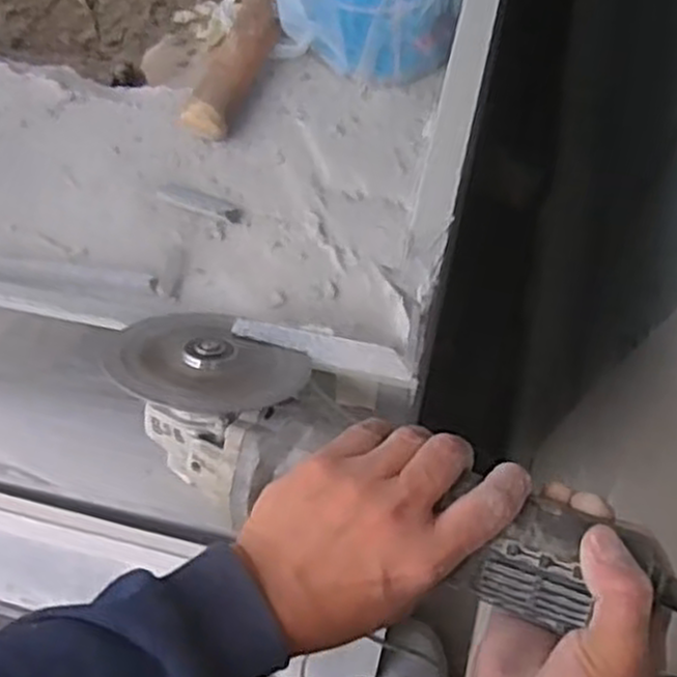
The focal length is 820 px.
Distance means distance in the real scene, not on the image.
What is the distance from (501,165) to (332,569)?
4.077 ft

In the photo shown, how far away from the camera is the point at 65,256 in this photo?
20.37 inches

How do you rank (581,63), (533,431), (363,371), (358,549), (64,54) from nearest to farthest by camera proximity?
(358,549) < (363,371) < (64,54) < (533,431) < (581,63)

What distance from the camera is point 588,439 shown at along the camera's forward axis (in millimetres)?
886

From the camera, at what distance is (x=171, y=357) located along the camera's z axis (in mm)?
438

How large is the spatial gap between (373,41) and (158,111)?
156 mm

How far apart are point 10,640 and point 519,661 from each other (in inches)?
8.78

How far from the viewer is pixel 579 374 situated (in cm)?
121.2

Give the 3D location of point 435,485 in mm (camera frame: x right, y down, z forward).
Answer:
(45, 68, 377)

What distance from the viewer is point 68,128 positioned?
56.2 cm

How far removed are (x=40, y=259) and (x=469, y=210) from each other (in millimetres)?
1094

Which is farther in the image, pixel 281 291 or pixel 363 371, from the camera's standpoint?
pixel 281 291

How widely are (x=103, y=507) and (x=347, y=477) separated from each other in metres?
0.935

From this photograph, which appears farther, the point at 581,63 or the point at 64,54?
the point at 581,63

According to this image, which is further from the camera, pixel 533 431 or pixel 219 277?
pixel 533 431

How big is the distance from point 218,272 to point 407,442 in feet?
0.601

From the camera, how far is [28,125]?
566 mm

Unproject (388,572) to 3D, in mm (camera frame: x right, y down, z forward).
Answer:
(22, 103, 362)

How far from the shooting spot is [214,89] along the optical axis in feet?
1.763

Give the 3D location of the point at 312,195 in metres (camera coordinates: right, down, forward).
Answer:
(-0.017, -0.092, 0.530)

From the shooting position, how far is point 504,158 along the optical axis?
1.502 m

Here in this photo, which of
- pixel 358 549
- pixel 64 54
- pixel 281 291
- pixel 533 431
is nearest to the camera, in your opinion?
pixel 358 549

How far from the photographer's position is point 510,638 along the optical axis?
390 millimetres
